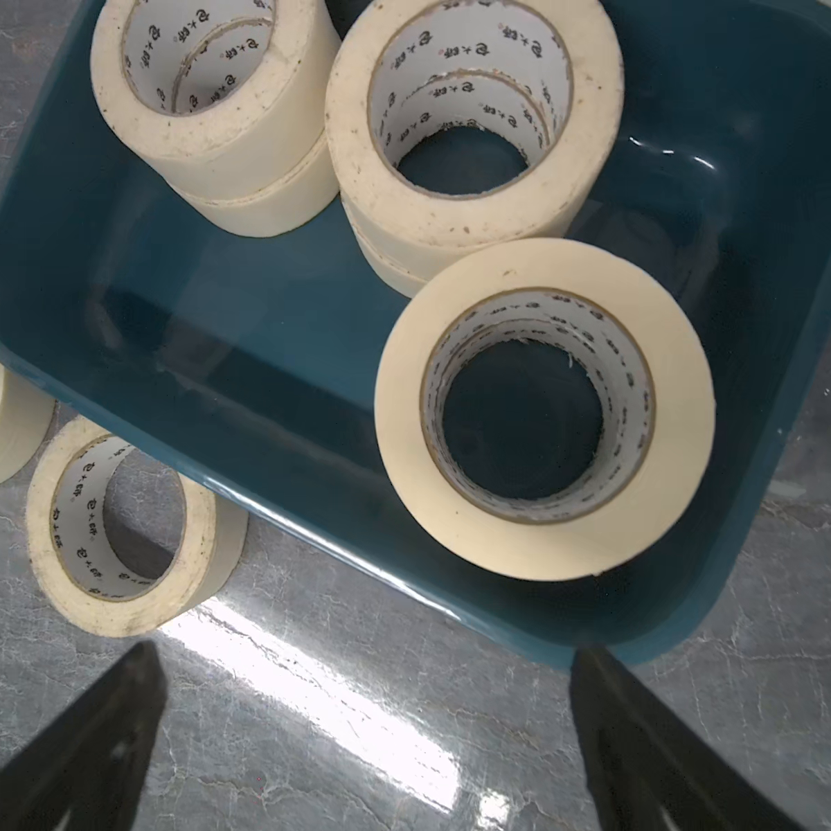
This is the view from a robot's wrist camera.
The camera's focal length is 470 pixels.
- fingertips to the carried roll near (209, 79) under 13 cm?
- nope
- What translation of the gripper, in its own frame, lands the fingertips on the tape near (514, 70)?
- right by 6.8 cm; up by 11.9 cm; forward by 19.3 cm
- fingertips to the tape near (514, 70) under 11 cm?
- nope
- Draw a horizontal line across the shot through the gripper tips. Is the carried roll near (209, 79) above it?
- yep
